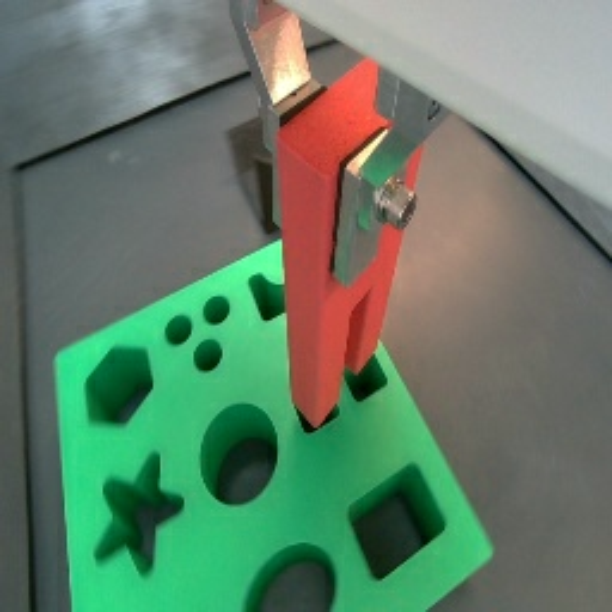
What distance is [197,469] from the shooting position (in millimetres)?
244

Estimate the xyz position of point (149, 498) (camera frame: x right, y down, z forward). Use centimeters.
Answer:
(-10.6, 10.1, 26.5)

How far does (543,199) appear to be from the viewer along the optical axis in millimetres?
406

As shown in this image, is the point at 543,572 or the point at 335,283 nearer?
the point at 335,283

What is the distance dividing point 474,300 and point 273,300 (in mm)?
189

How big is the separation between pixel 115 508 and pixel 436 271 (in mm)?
312

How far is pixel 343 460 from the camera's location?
0.795ft

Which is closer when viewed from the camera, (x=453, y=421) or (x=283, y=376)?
(x=283, y=376)

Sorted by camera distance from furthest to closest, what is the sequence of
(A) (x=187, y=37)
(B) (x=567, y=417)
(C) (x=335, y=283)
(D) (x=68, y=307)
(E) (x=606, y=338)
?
(A) (x=187, y=37), (D) (x=68, y=307), (E) (x=606, y=338), (B) (x=567, y=417), (C) (x=335, y=283)

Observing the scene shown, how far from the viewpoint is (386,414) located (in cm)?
25.5

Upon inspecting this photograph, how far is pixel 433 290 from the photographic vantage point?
359 mm

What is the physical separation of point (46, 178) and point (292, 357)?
430mm

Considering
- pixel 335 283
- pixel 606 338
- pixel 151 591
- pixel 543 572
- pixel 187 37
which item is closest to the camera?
pixel 335 283

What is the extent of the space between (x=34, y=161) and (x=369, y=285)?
19.42 inches

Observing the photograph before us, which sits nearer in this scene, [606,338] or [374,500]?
[374,500]

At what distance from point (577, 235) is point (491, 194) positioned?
0.088 metres

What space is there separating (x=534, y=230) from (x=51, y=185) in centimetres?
55.4

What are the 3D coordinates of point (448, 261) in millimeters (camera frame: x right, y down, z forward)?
(149, -35, 373)

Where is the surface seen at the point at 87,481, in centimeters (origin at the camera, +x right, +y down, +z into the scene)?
(-13.9, 8.5, 24.4)

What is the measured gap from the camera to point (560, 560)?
0.255 meters

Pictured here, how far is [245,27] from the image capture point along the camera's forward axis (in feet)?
0.356

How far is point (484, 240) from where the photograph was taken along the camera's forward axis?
38.3 centimetres

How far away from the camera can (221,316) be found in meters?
0.319
